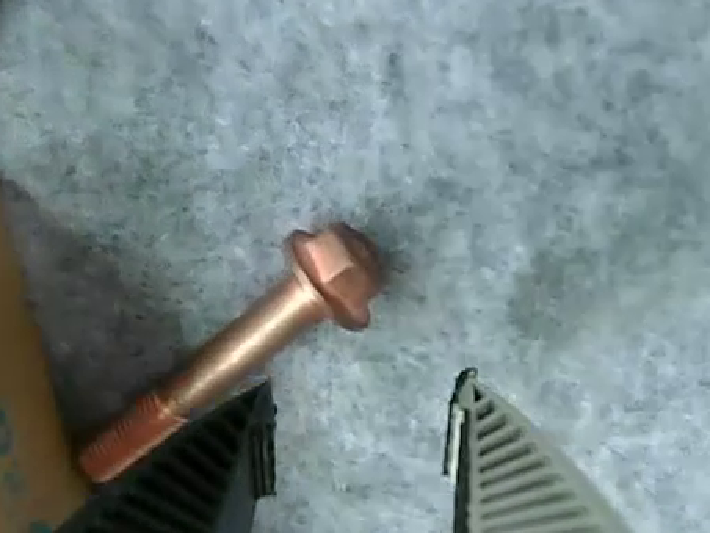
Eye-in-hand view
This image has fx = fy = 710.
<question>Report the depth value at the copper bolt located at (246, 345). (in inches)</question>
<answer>5</answer>
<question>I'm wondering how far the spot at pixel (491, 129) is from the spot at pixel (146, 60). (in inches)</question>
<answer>2</answer>
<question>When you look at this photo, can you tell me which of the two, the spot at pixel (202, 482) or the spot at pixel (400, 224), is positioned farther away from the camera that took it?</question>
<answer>spot at pixel (400, 224)</answer>
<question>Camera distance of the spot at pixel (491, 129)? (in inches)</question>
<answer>5</answer>
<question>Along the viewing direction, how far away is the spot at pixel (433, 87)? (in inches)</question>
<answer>5</answer>
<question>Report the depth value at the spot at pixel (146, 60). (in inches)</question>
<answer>4</answer>
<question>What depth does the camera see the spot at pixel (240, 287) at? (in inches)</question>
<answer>5</answer>
